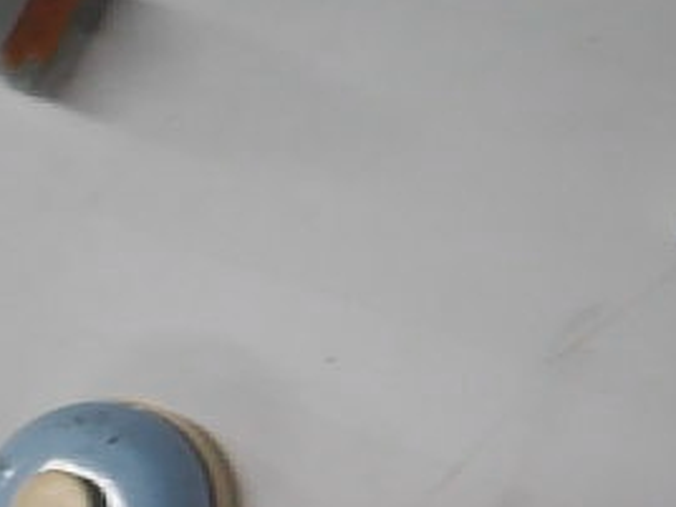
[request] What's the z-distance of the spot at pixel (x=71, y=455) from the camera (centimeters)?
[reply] Approximately 29.1 cm.
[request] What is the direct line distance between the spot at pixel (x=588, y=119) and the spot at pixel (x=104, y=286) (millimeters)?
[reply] Approximately 138 mm.
